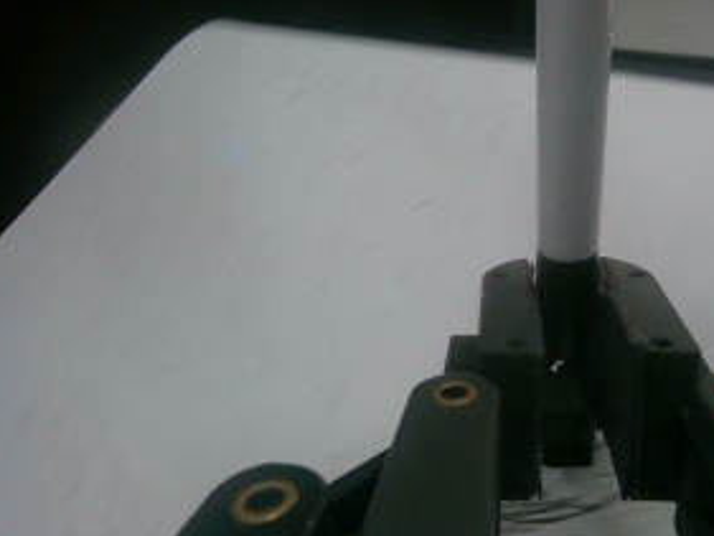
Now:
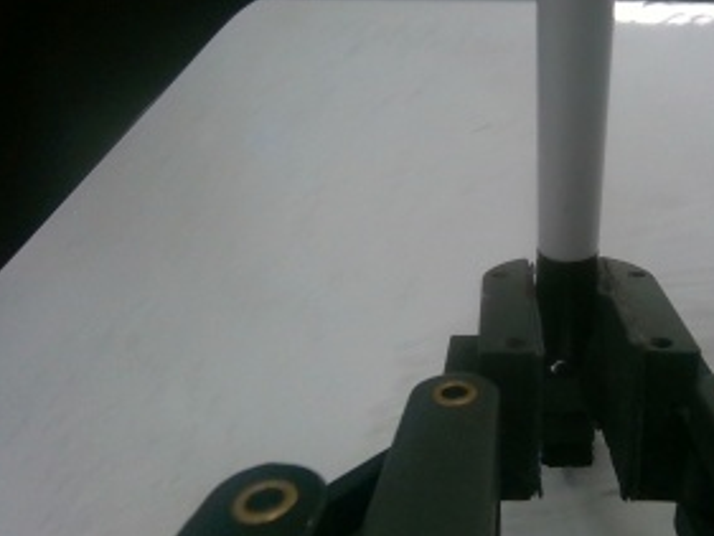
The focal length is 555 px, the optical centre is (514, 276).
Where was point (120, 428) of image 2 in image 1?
[42, 524]
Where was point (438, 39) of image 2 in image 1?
[387, 89]
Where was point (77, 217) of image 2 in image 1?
[7, 264]
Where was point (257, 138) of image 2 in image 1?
[198, 188]
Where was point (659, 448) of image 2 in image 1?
on the gripper
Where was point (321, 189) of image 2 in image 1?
[262, 255]
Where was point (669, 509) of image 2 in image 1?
on the gripper
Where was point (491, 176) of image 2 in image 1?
[438, 256]
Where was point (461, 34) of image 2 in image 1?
[410, 85]
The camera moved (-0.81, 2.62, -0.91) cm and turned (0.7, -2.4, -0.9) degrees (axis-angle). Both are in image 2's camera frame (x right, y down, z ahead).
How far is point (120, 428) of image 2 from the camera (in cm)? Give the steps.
Same point in image 1: (42, 524)
Lens distortion: small
Without the rotation = (42, 524) rotated by (-0.7, 2.4, 0.9) degrees = (75, 517)
Shift in y = 517 − 428 = 89 px
Pixels from centre = 517 − 276 = 241 px
Depth = (focal length × move down − pixels from centre × move ahead) / shift = (555 × 2.62 − 241 × (-0.91)) / 89 = (1454.1 − (-219.31)) / 89 = 1673.41 / 89 = 18.8 cm
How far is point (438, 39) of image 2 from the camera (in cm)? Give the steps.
Same point in image 1: (387, 89)
Lens distortion: small
Without the rotation = (387, 89) rotated by (-0.7, 2.4, 0.9) degrees = (415, 96)
Shift in y = 96 − 39 = 57 px
Pixels from centre = 96 − 276 = -180 px
Depth = (focal length × move down − pixels from centre × move ahead) / shift = (555 × 2.62 − (-180) × (-0.91)) / 57 = (1454.1 − 163.8) / 57 = 1290.3 / 57 = 22.6 cm
